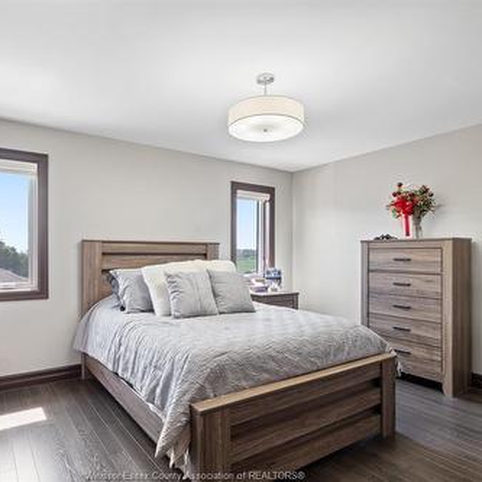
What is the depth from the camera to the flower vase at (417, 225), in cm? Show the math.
Edges: (415, 215), (417, 238)
True span across the view ≈ 23.6 cm
Apparent span = √((417 − 415)² + (238 − 215)²) = 23 px
Focal length ≈ 360 px
Distance = focal length × true span ÷ apparent span = 360 × 23.6 ÷ 23 = 369.4 cm
